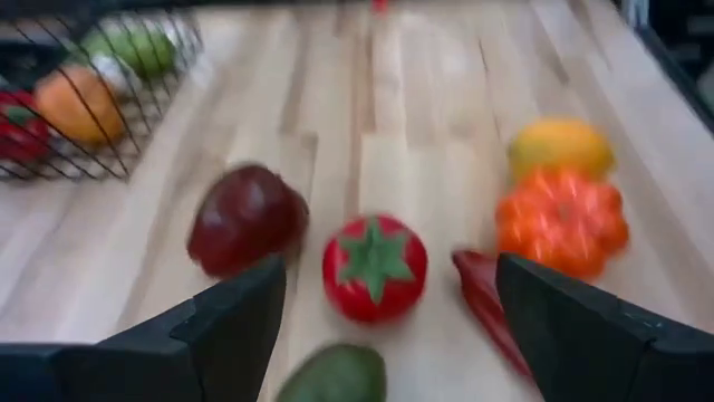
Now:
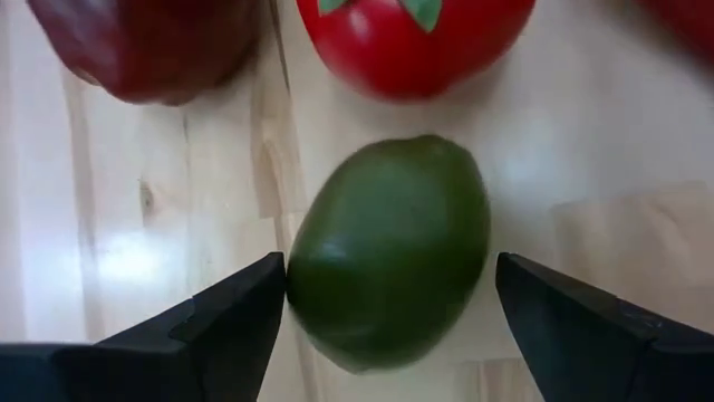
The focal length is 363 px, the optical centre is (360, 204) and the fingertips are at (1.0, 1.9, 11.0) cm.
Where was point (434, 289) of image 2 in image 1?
out of view
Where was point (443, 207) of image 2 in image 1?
[365, 384]
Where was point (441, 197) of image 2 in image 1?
[366, 377]
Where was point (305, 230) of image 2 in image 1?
[283, 389]
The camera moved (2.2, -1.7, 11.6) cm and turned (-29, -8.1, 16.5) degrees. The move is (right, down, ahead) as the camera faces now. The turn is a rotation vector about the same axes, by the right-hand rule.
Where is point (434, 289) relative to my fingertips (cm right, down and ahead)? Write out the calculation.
Same point in image 1: out of view, so can't triangulate
Depth by eye ≈ 9.2 cm
Right of the camera = (x − centre x) × depth / focal length = (434 − 360) × 9.2 / 363 = 1.9 cm
Down from the camera = (y − centre y) × depth / focal length = (289 − 204) × 9.2 / 363 = 2.2 cm
Offset = (right, down, depth) − fingertips = (1.9, 2.2, 9.2) − (1.0, 1.9, 11.0) = (0.9, 0.3, -1.8) cm
Would the fingertips close on that exact spot? yes
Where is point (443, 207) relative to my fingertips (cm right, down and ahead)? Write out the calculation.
Same point in image 1: (365, 384)
Lens distortion: small, but the point shifts too little to triangulate reliably
Depth by eye ≈ 9.1 cm
Right of the camera = (x − centre x) × depth / focal length = (443 − 360) × 9.1 / 363 = 2.1 cm
Down from the camera = (y − centre y) × depth / focal length = (207 − 204) × 9.1 / 363 = 0.1 cm
Offset = (right, down, depth) − fingertips = (2.1, 0.1, 9.1) − (1.0, 1.9, 11.0) = (1.1, -1.8, -1.9) cm
Would the fingertips close on that exact spot? no
